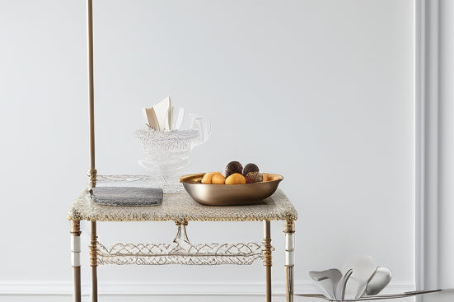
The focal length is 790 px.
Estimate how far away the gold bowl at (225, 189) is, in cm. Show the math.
Edges: (180, 182), (282, 182)
Real size ~ 30.7 cm
Apparent size = 282 - 180 = 102 px
Distance = focal length * real size / apparent size = 790 * 30.7 / 102 = 237.8 cm
